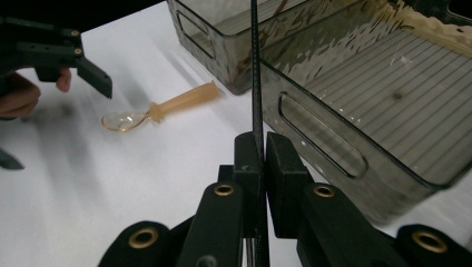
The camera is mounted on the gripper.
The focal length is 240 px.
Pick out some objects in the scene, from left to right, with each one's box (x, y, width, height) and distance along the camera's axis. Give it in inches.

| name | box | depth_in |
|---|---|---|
| spoon with beige handle | [101, 81, 118, 51] | 10.8 |
| clear plastic bin | [167, 0, 188, 95] | 8.9 |
| clear plastic bin | [262, 0, 210, 225] | 10.1 |

